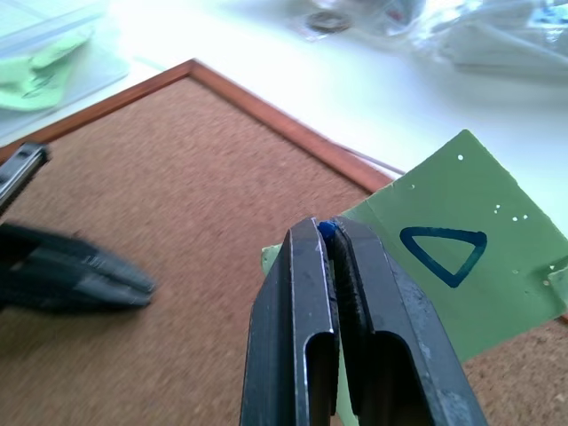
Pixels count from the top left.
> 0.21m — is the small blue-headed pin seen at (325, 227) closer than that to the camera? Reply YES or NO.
YES.
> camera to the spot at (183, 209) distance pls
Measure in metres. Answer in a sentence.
The camera is 0.214m from the spot at (183, 209).
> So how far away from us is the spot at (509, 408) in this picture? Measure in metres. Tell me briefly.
About 0.142m from the camera.
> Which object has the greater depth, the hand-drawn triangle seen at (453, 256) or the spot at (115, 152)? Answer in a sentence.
The spot at (115, 152) is farther.
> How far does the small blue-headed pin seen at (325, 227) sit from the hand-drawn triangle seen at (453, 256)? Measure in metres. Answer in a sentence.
I get 0.040m.
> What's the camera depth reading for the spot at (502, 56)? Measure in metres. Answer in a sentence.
It's about 0.294m away.
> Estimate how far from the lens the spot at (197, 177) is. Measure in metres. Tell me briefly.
About 0.230m from the camera.
